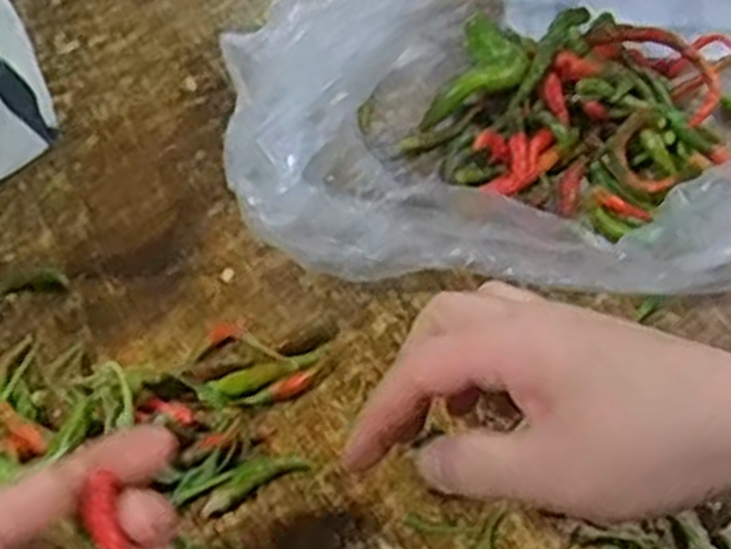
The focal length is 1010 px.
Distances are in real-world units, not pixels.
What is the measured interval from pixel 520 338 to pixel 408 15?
0.167m

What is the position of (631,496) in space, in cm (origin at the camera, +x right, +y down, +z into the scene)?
(7.9, 6.6, 29.6)

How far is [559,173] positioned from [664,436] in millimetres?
247

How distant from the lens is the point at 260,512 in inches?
16.21

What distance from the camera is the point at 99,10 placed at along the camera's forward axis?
23.62 inches

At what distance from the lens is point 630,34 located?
54.6 centimetres

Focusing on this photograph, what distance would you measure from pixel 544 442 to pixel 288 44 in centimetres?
21.6

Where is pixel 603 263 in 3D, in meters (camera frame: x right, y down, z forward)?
(0.107, -0.005, 0.445)

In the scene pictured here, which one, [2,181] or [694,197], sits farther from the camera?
[2,181]

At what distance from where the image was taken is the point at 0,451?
15.97 inches

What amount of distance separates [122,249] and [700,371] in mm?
294

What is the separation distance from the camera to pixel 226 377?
440 mm

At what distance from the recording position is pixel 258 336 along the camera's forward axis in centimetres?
46.1

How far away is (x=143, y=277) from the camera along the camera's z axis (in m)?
0.483

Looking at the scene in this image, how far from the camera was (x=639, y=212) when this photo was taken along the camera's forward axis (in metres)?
0.495

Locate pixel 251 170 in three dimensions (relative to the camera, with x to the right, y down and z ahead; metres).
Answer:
(-0.051, -0.047, 0.461)

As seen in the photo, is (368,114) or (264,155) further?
(368,114)

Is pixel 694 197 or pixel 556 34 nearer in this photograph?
pixel 694 197

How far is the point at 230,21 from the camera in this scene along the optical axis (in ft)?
1.963

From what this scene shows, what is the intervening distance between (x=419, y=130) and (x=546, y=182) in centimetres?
7.5

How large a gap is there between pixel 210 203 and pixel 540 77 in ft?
0.614
